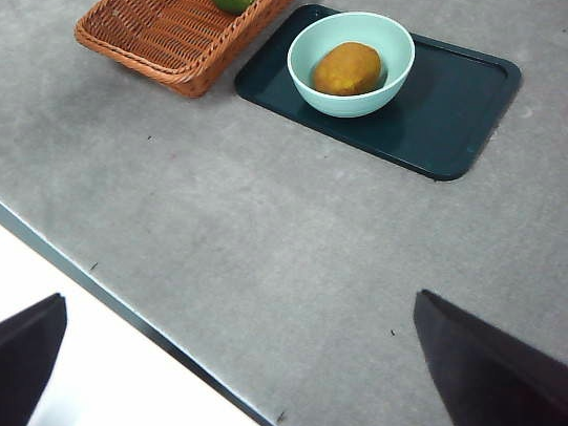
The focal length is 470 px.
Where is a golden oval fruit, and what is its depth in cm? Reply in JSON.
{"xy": [345, 68], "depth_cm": 46.0}
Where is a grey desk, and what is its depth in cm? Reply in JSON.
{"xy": [243, 257], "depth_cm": 42.6}
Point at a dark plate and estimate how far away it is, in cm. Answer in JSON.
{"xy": [457, 121], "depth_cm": 46.0}
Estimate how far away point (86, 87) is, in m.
0.59
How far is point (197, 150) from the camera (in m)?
0.50
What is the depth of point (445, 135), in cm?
45.4
